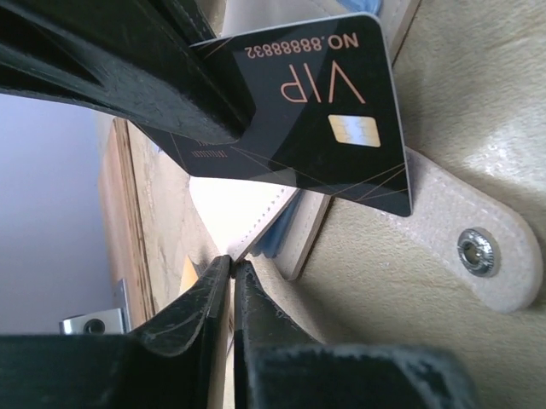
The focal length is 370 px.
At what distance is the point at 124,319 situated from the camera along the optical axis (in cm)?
41.7

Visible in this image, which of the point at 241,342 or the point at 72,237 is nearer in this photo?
the point at 241,342

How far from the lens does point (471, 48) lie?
3.14 inches

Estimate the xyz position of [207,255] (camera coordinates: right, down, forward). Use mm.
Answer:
(-39, 30, 218)

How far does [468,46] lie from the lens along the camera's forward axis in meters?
0.08

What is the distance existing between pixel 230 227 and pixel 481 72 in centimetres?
9.8

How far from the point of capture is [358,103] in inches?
2.98

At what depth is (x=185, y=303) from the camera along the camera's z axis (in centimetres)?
9.3

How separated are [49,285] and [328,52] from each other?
0.64 meters

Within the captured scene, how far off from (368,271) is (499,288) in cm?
3.7

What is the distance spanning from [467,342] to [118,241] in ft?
1.36

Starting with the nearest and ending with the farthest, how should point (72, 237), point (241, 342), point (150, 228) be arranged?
point (241, 342) → point (150, 228) → point (72, 237)

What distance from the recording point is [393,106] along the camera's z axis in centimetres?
7.3

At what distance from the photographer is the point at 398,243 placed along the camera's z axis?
0.327 feet

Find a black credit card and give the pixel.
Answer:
(313, 111)

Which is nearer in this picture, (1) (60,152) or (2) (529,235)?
(2) (529,235)

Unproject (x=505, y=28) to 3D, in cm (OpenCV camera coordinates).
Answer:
(4.6, -3.5, 7.4)

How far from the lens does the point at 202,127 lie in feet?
0.31
